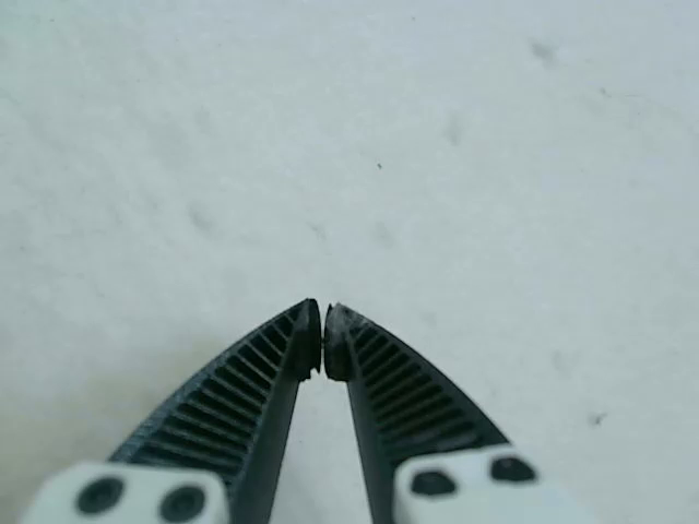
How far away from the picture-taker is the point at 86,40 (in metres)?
0.193

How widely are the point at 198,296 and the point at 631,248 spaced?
0.179 metres

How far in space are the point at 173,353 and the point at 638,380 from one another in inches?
6.82

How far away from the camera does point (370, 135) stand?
20.0cm

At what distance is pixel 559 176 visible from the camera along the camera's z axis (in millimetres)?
216

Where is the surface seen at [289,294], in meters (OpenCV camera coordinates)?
(-0.019, 0.014, 0.175)

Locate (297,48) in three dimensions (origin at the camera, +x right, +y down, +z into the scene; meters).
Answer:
(-0.019, -0.085, 0.207)

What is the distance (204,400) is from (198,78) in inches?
5.52

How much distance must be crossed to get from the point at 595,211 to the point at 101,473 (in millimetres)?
208

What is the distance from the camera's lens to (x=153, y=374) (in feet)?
0.521

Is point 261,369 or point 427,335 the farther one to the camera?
point 427,335

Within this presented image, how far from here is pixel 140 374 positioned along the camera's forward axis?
6.22 inches

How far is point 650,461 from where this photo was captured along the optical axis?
0.606ft

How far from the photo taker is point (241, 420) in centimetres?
9.6

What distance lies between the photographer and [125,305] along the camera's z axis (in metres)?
0.165

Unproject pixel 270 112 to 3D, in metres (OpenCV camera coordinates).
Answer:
(-0.029, -0.056, 0.196)

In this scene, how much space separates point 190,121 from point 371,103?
2.85 inches

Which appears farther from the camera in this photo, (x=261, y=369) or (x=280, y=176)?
(x=280, y=176)

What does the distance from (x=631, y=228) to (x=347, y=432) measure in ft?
0.495

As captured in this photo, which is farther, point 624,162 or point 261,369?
point 624,162

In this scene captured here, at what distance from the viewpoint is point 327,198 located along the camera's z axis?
0.188 meters
